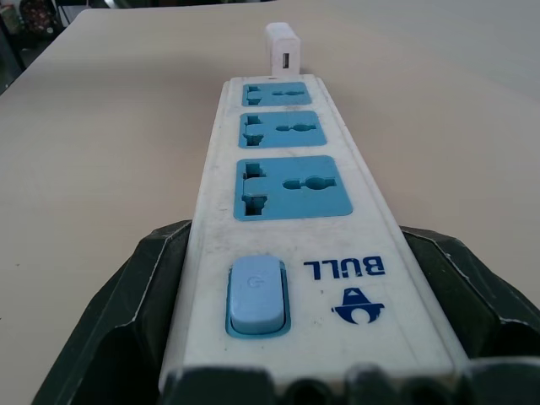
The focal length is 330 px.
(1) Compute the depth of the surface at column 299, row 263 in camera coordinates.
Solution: 0.077 meters
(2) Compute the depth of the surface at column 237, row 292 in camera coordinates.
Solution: 0.068 meters
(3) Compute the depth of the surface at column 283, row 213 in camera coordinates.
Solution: 0.091 meters
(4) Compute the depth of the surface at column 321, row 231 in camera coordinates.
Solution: 0.085 meters
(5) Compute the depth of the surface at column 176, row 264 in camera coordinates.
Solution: 0.079 meters
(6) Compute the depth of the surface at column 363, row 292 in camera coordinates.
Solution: 0.070 meters
